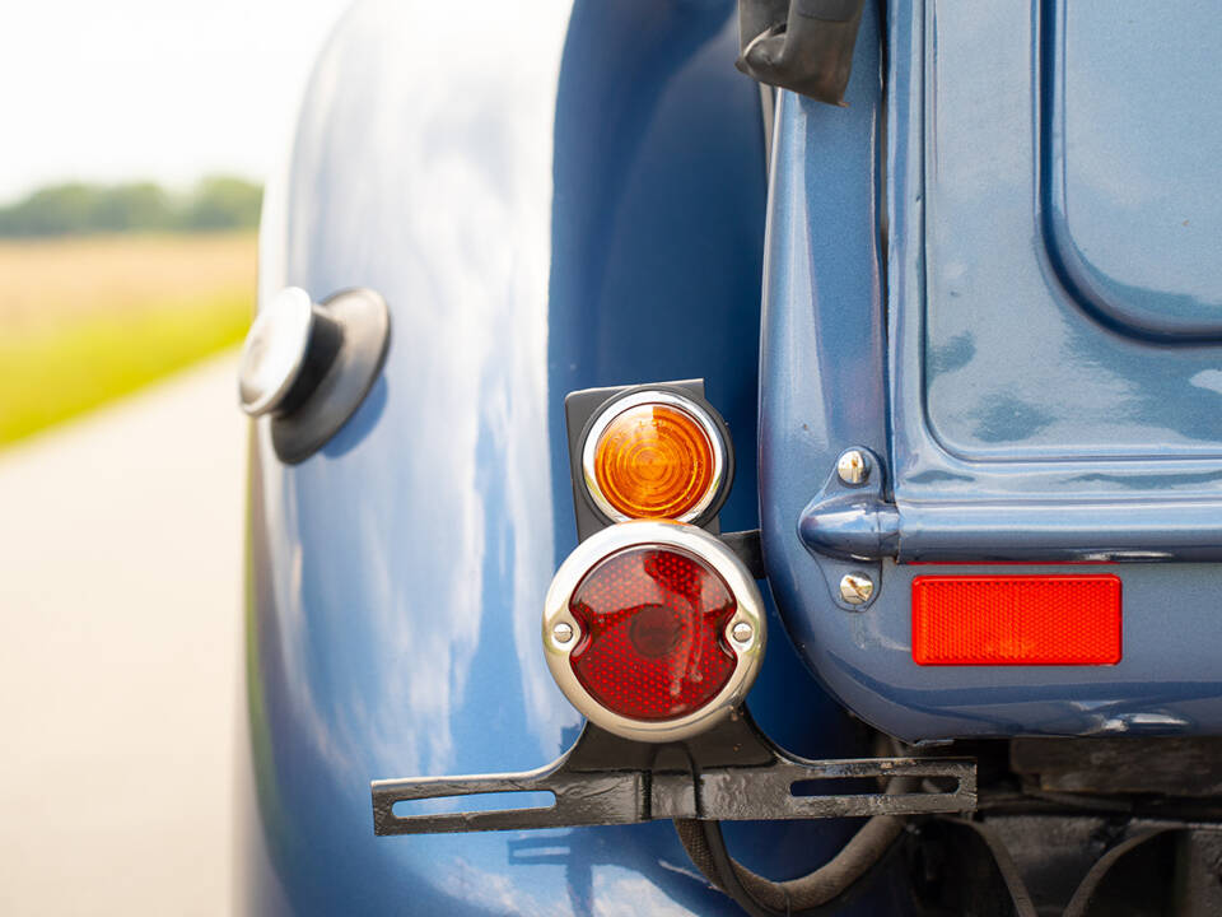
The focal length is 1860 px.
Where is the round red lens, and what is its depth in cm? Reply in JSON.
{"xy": [652, 633], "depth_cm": 84.1}
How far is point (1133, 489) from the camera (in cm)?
83.2
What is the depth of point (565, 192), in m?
1.04
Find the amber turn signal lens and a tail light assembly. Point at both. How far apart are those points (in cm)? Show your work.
Amber turn signal lens: at (656, 462), depth ~ 86.5 cm
Tail light assembly: at (661, 651), depth ~ 84.2 cm
Difference across the image ~ 8.5 cm
Depth difference = 86.5 - 84.2 = 2.3 cm
Total distance = sqrt(difference across the image**2 + depth difference**2) = sqrt(8.5**2 + 2.3**2) = 8.8 cm
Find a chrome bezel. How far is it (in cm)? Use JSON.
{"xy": [660, 540], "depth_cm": 83.2}
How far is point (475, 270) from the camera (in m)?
1.03
